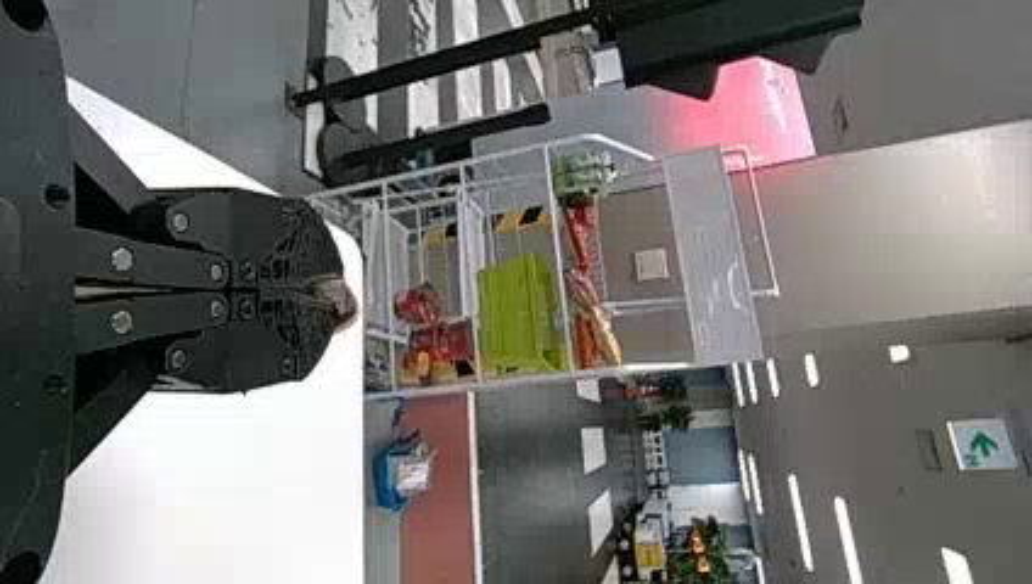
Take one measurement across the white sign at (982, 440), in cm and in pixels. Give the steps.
Actual size ≈ 21.9 cm
Edges: (981, 419), (984, 467)
Size in pixels = √((984 - 981)² + (467 - 419)²) = 48 px
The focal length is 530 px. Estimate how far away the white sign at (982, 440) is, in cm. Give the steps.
Distance = focal length · actual size / size in pixels = 530 · 21.9 / 48 = 241.8 cm
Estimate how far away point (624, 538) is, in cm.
818.6
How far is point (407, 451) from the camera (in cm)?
215.8
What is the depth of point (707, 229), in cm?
166.7
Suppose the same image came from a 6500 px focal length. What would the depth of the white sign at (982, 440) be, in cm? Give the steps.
Distance = focal length · actual size / size in pixels = 6500 · 21.9 / 48 = 2965.6 cm
